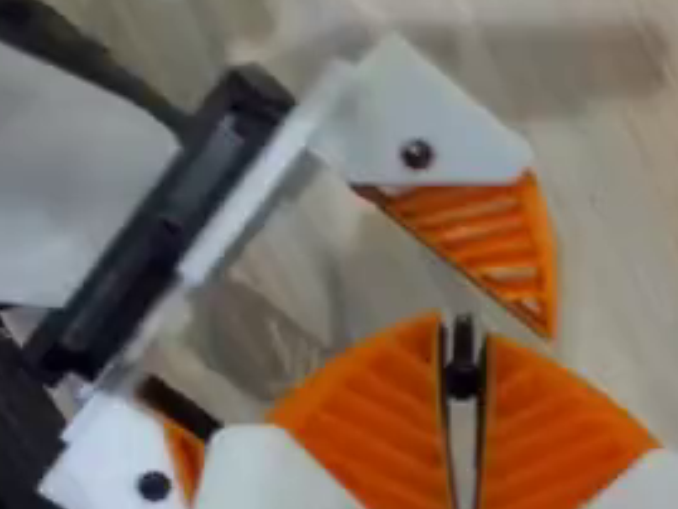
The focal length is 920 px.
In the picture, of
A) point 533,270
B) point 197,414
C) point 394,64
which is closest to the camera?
point 394,64

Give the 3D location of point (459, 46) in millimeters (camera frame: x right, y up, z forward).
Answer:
(56, 96, 427)

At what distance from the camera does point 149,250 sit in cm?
25.5

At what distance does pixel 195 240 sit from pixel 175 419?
6.8cm

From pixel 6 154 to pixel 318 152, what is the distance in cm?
8.0

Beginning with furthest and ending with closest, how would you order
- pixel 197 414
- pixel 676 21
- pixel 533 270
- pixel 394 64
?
1. pixel 676 21
2. pixel 197 414
3. pixel 533 270
4. pixel 394 64

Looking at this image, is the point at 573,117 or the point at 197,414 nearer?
the point at 197,414

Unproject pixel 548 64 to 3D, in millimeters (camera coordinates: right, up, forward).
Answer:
(98, 89, 426)

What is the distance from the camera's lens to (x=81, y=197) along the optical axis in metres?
0.236

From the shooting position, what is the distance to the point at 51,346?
0.851 ft

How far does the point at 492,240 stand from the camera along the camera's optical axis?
269 mm

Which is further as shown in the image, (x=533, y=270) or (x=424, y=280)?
(x=424, y=280)

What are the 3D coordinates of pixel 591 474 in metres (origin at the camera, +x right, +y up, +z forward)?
(0.042, -0.037, 0.149)

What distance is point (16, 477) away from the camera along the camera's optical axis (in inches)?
57.01

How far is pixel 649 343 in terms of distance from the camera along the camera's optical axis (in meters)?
0.451

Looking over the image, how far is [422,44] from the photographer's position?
428 mm

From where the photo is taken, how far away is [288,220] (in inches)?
17.73

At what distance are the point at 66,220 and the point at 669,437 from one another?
1.124 ft

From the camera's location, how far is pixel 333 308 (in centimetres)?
45.8

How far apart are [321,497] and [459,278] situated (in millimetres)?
307

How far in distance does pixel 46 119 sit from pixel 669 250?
1.047 feet

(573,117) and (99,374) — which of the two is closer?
(99,374)

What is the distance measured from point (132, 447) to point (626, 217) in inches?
10.44
